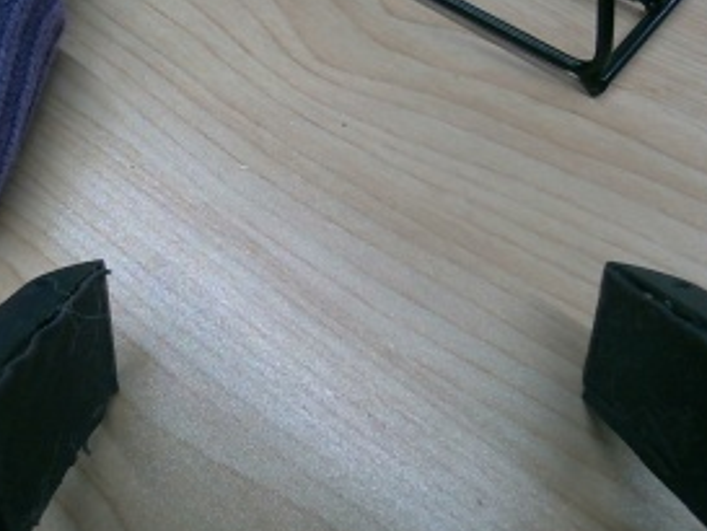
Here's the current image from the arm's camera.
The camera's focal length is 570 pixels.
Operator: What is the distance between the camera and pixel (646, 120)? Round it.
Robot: 0.13 m.
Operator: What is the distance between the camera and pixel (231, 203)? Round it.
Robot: 0.12 m.
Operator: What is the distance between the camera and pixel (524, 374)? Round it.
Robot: 0.10 m.
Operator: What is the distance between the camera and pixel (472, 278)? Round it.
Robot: 0.11 m.
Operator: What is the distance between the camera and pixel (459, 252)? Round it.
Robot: 0.11 m.
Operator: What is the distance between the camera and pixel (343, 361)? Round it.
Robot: 0.10 m.
